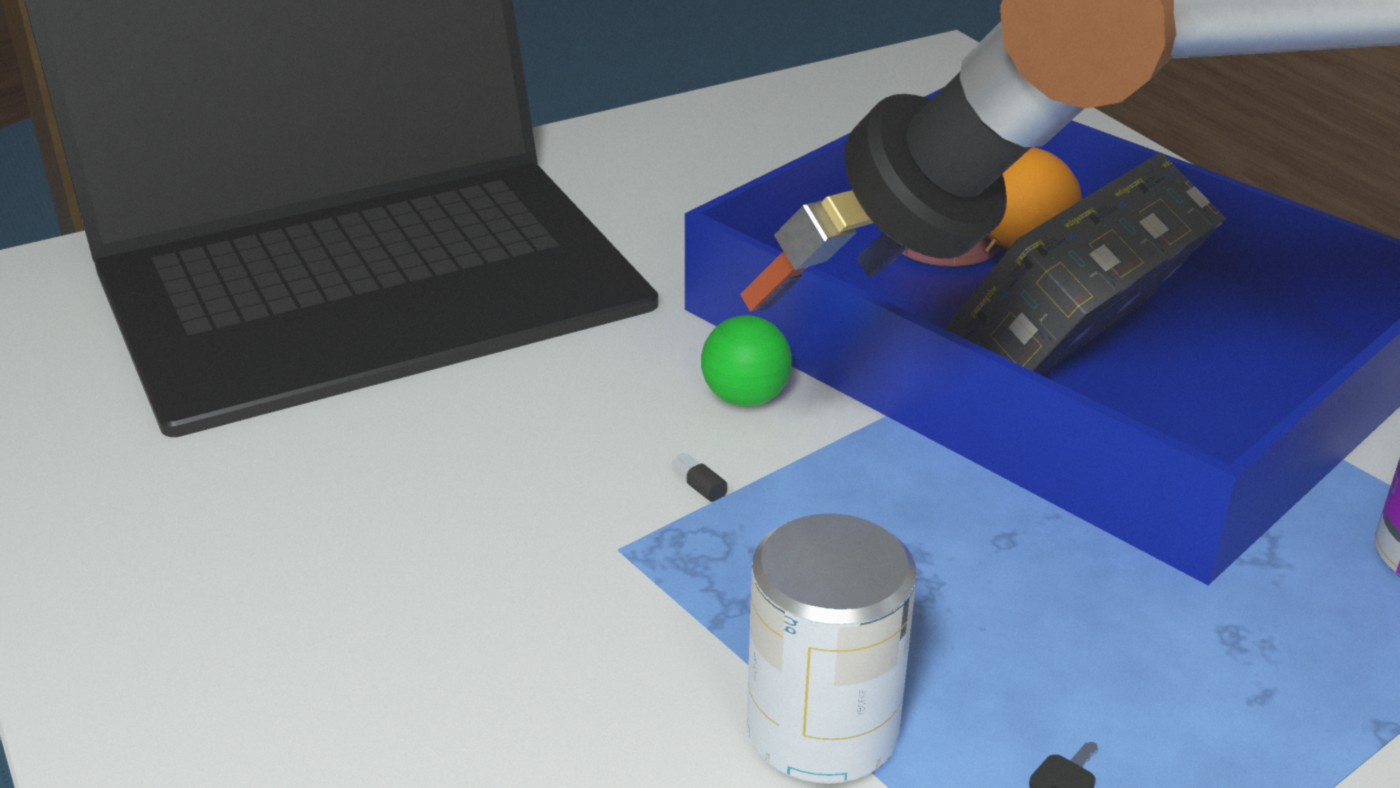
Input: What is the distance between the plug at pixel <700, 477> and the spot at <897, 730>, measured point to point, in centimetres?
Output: 22.2 centimeters.
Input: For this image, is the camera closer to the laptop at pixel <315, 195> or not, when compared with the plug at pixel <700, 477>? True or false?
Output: False.
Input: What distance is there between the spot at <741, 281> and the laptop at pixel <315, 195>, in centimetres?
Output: 34.9 centimeters.
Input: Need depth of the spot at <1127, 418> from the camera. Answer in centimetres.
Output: 87.6 centimeters.
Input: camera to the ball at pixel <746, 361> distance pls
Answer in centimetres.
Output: 97.7 centimeters.
